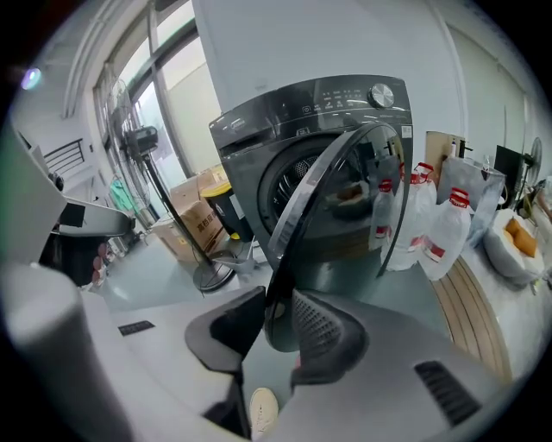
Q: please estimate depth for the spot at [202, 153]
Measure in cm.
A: 140.6 cm
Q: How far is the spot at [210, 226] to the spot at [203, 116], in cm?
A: 128.6 cm
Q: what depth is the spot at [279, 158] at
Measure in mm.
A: 357 mm
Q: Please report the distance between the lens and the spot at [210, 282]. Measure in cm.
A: 89.7 cm
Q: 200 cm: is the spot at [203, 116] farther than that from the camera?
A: nope
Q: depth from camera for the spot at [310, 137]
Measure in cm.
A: 30.3 cm
